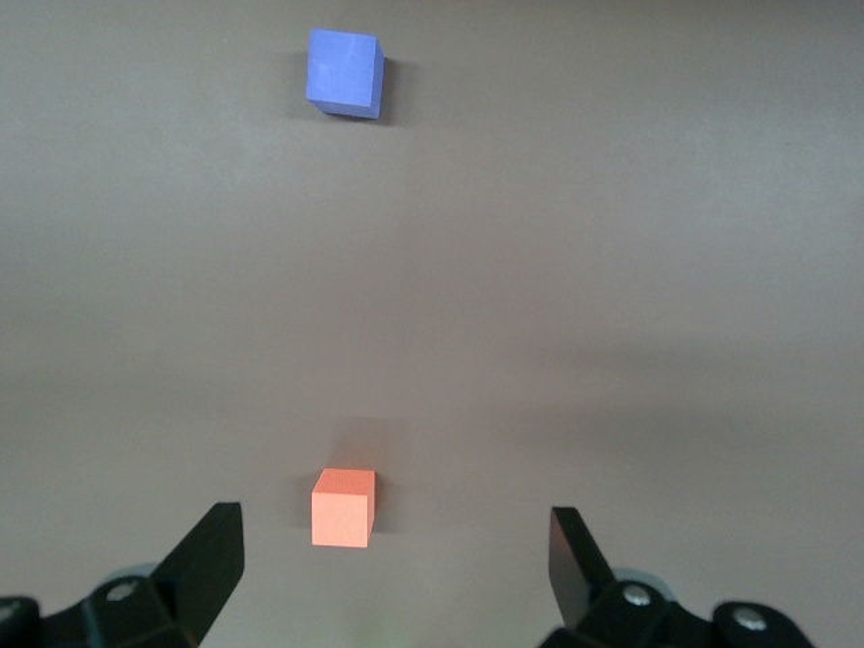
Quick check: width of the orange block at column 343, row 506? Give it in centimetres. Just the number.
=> 6.8
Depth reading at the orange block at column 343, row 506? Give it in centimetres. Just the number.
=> 56.3
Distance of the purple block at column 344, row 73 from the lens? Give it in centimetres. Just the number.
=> 47.0
